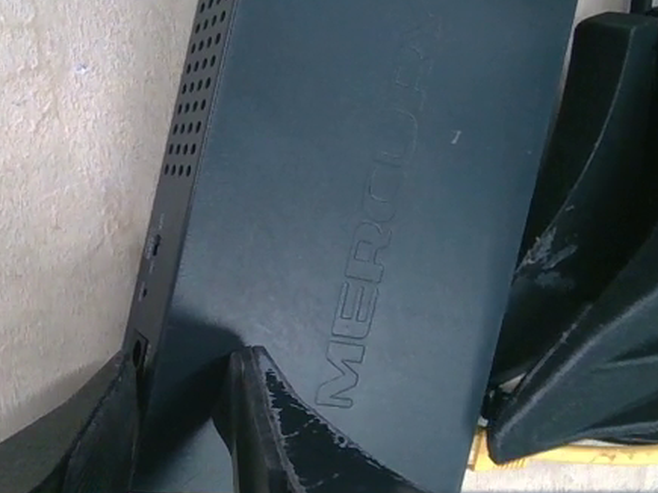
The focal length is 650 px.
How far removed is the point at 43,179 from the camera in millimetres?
142

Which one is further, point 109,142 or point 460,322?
point 460,322

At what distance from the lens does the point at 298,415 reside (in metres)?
0.101

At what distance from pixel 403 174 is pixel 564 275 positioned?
7.1cm

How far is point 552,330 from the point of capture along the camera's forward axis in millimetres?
207

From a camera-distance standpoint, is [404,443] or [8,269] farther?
[404,443]

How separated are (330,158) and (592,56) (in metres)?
0.093

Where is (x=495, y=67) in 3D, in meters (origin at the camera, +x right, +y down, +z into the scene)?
(0.043, -0.047, 0.179)

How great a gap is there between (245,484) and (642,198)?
0.157m

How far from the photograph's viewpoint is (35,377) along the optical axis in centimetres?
14.6

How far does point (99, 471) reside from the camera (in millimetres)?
83

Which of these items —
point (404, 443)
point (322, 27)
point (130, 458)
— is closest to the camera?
point (130, 458)

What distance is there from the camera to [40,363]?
0.480ft

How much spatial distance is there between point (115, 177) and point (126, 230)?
0.013 metres

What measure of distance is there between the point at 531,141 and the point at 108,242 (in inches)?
4.66

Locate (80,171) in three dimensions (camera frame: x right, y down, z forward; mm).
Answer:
(-58, -18, 146)

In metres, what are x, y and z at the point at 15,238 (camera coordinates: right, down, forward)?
(-0.072, -0.002, 0.140)

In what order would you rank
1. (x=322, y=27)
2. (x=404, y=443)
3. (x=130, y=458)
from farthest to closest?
(x=404, y=443) → (x=322, y=27) → (x=130, y=458)

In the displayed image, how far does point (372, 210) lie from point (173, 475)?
0.078m

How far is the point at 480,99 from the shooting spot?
178 mm

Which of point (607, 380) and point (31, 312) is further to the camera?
point (607, 380)

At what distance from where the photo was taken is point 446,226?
0.177 m

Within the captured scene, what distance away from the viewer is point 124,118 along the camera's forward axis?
151 mm
